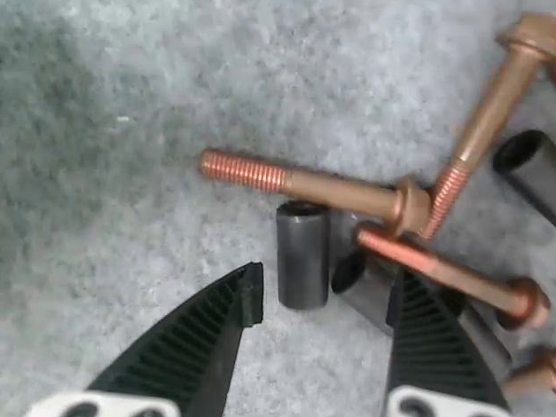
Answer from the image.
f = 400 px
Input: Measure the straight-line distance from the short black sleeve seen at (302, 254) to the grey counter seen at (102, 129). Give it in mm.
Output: Approximately 76 millimeters.
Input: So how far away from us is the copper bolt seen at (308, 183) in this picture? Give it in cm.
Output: About 12.8 centimeters.
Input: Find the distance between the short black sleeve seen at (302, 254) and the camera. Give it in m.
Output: Close to 0.130 meters.
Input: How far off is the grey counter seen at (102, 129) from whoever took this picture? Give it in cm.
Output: Looks like 13.0 centimeters.
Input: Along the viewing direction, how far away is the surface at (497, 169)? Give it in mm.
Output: About 131 millimeters from the camera.
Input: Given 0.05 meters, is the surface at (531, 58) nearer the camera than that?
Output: no
